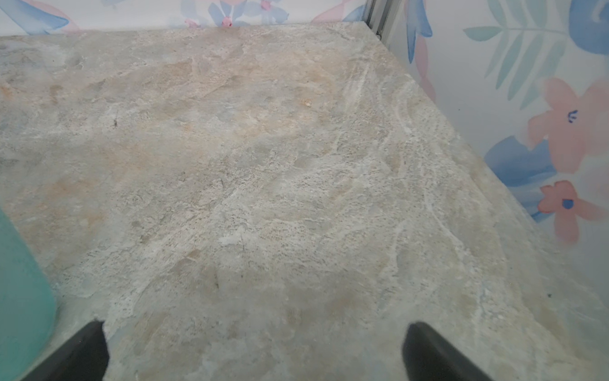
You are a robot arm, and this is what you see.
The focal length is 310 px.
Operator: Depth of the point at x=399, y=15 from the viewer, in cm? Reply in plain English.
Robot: Looking through the camera, the point at x=399, y=15 is about 44 cm away.
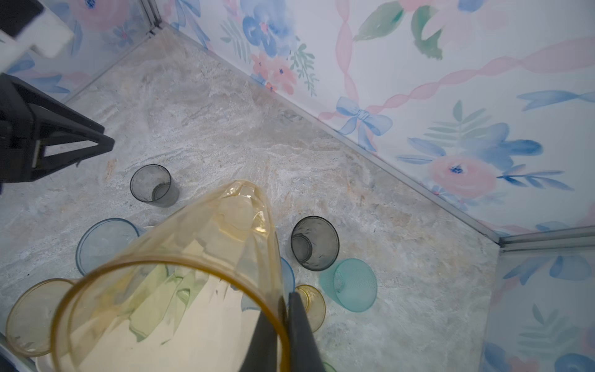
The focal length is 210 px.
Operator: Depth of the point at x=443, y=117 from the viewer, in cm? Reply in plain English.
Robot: Looking through the camera, the point at x=443, y=117 is about 44 cm away.
